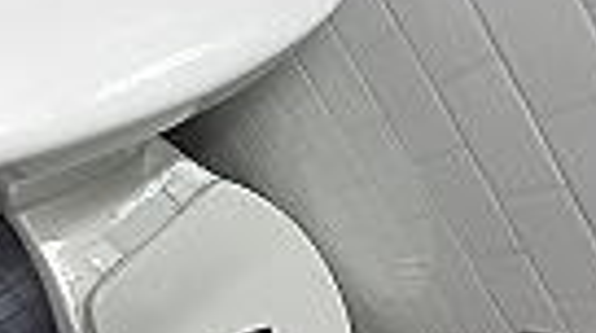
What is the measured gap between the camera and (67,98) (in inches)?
8.00

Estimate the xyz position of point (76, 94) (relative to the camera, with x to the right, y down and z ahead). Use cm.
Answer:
(-11.1, -3.6, 20.6)

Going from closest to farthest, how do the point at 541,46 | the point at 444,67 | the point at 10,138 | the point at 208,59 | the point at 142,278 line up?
the point at 10,138 < the point at 208,59 < the point at 541,46 < the point at 444,67 < the point at 142,278

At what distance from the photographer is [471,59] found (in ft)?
1.325

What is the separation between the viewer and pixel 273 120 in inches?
25.38

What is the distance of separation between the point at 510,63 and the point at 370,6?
0.165m

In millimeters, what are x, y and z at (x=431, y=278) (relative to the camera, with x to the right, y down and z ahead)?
(203, 169, 575)

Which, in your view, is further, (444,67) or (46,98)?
(444,67)

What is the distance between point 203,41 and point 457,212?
381mm

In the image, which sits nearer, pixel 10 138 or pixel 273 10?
pixel 10 138

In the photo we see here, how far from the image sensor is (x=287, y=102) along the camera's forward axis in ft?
1.991

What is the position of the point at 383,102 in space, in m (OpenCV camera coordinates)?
(0.108, -0.079, 0.495)

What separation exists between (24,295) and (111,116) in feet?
2.732

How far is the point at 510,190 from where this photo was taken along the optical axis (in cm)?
43.4

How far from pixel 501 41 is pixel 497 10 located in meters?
0.029

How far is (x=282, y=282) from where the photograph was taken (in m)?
0.633

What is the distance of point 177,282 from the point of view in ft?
1.781

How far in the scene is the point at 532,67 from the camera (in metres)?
0.370

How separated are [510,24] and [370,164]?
0.248m

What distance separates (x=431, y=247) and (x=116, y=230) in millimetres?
444

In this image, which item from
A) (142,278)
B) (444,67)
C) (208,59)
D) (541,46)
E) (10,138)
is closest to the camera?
(10,138)

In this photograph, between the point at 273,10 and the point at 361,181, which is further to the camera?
the point at 361,181

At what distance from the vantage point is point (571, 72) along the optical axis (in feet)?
1.148
